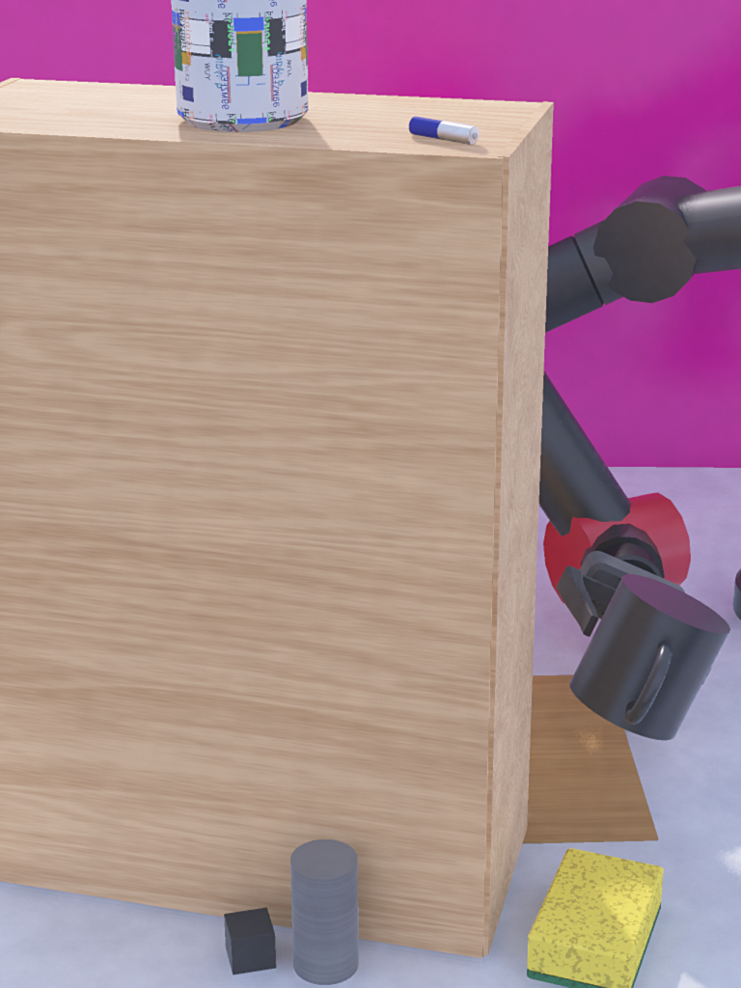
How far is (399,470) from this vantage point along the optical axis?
1.05 meters

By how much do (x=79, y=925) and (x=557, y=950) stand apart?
0.33 metres

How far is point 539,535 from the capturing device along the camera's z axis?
5.865 ft

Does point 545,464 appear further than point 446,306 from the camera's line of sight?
Yes

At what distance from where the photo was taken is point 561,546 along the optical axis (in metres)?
1.52

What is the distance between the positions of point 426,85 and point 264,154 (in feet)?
2.75

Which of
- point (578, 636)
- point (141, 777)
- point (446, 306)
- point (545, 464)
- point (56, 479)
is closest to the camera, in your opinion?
point (446, 306)

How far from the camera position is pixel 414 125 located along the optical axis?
1005mm

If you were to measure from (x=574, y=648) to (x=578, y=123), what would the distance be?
1.860 feet

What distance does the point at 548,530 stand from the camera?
153.7 centimetres

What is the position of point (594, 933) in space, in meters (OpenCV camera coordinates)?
(0.147, 0.288, 1.148)

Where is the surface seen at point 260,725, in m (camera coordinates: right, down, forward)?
(-0.072, 0.151, 1.146)

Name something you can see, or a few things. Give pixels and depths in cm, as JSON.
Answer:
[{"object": "cylinder", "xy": [324, 911], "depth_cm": 113.1}, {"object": "block", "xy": [250, 941], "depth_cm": 115.6}]

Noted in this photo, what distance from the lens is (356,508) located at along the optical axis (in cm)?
106.5

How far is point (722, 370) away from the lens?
1.90 meters

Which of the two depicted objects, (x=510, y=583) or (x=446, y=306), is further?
(x=510, y=583)

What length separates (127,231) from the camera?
3.380 feet

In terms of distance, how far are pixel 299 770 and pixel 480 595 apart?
0.610 feet
